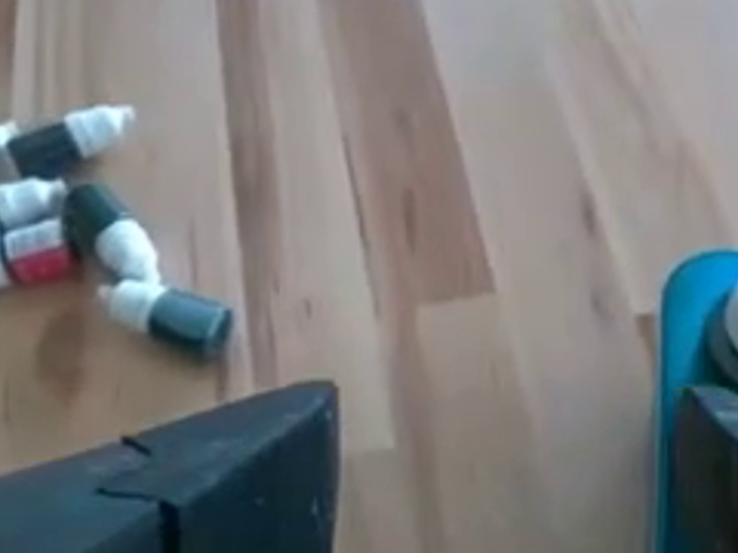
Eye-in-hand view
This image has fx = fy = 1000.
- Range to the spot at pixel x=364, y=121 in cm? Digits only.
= 40.4
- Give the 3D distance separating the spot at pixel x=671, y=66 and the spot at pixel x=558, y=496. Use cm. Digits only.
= 19.3
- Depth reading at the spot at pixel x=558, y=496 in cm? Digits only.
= 31.8
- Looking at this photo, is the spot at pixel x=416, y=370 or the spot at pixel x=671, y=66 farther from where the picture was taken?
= spot at pixel x=671, y=66
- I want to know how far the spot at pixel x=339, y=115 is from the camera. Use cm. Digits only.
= 40.7
